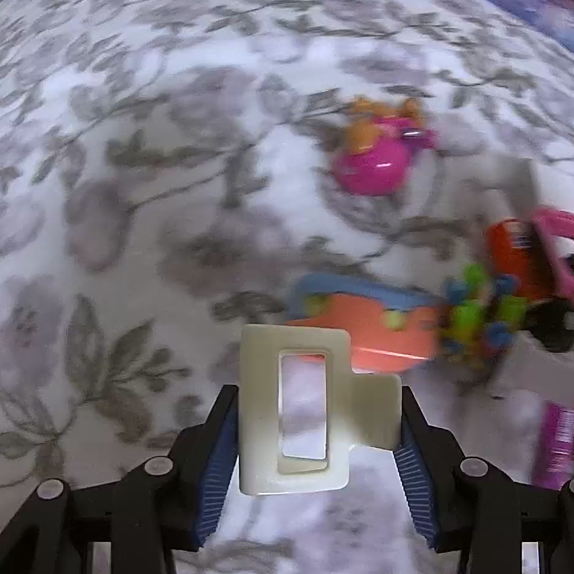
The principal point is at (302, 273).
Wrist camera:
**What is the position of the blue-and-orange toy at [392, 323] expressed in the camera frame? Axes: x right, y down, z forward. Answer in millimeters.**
(37, 14, 170)

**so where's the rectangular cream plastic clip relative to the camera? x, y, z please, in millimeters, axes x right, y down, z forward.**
(15, 32, 109)

